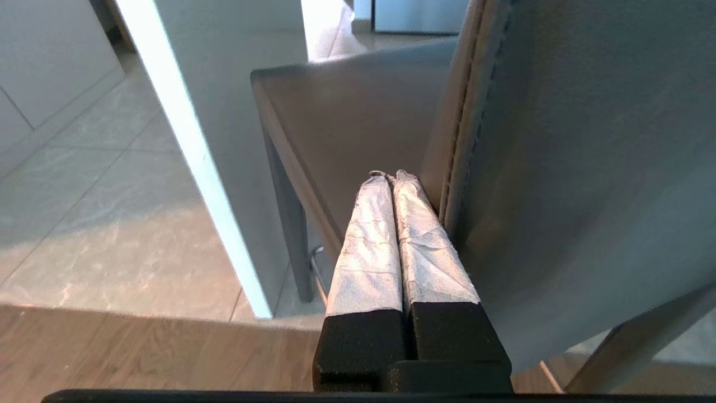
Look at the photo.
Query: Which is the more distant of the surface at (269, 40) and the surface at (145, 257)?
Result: The surface at (145, 257).
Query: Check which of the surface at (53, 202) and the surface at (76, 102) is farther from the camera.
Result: The surface at (76, 102).
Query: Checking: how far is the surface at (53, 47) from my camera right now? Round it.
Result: 53 in.
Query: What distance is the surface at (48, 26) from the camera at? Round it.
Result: 52 in.
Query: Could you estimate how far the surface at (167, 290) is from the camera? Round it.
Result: 36 in.
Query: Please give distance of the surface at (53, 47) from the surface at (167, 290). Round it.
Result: 44 in.
